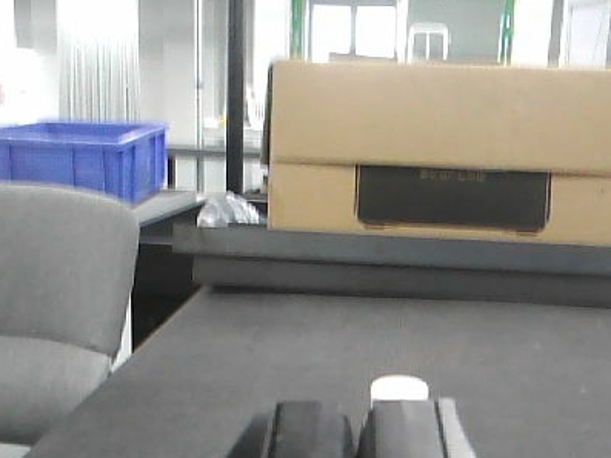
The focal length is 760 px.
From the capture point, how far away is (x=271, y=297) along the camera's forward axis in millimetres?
927

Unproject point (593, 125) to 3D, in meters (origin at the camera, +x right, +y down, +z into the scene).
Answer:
(0.341, -0.123, 0.887)

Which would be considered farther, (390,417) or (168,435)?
(168,435)

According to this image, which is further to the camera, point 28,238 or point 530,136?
point 28,238

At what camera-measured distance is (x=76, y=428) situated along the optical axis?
56.9 cm

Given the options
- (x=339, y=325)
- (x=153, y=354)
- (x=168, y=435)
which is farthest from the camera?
(x=339, y=325)

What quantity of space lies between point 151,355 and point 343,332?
0.193 m

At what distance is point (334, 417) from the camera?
10.2 centimetres

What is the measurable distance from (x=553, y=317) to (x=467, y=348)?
0.158 metres

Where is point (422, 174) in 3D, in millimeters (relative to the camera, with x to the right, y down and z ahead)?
(141, -66, 908)

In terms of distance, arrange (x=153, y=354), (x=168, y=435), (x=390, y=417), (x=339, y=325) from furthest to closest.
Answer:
(x=339, y=325)
(x=153, y=354)
(x=168, y=435)
(x=390, y=417)

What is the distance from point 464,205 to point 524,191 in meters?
0.073

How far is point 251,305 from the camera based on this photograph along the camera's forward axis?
0.898m

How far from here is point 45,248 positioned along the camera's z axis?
115.4 centimetres

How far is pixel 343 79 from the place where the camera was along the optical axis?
905mm

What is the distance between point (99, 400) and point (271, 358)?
0.157 meters

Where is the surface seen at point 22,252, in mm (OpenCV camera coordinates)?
(-423, 36, 1164)

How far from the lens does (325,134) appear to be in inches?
35.86

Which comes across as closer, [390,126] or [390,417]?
[390,417]

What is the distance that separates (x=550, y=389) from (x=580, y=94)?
16.25 inches

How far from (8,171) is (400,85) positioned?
1023 mm

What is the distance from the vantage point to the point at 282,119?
35.97 inches

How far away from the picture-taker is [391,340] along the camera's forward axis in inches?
29.64
